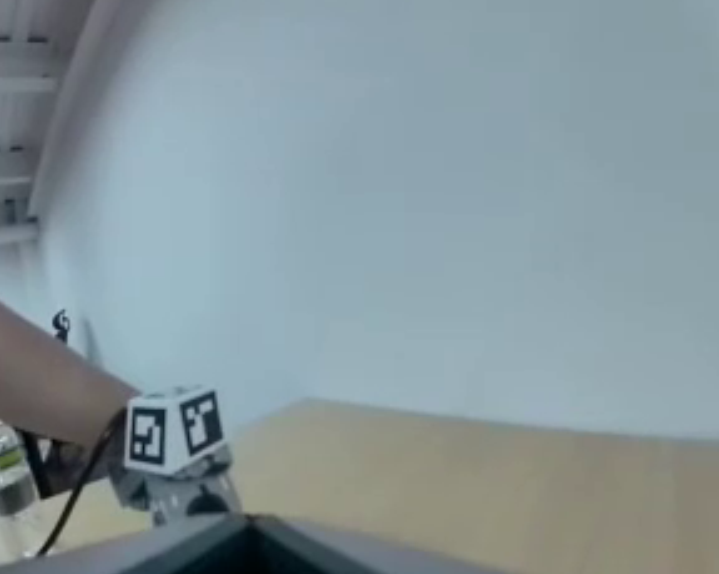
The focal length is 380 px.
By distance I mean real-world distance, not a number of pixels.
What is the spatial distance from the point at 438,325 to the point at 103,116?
191.7 centimetres

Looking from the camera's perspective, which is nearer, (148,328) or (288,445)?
(288,445)

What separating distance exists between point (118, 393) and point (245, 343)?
31.22 inches

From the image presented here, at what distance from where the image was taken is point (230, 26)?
3.081ft

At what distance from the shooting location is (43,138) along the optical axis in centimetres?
240.8

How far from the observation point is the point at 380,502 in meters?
0.448

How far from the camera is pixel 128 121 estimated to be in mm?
1407

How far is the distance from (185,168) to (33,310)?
13.469ft

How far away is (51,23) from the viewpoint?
5.228 feet

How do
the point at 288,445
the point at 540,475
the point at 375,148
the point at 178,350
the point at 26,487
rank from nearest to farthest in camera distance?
the point at 26,487, the point at 540,475, the point at 288,445, the point at 375,148, the point at 178,350

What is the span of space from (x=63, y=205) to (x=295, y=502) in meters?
3.042

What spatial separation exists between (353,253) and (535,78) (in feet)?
1.513

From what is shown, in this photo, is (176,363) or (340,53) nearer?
(340,53)

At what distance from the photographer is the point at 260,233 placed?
0.988 metres

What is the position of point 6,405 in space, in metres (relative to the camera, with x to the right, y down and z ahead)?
(-0.310, 0.100, 0.228)

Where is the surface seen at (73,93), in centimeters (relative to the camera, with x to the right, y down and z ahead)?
(-164.6, -128.3, 179.2)

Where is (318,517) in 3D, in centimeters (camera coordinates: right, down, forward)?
(-3.9, 29.0, 42.3)

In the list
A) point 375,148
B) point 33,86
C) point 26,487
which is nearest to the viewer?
point 26,487

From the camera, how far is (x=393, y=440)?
2.088 ft

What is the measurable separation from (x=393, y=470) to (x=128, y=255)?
1627mm

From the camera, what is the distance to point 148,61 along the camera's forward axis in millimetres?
1242

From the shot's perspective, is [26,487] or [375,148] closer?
[26,487]

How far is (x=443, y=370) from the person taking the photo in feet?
2.379
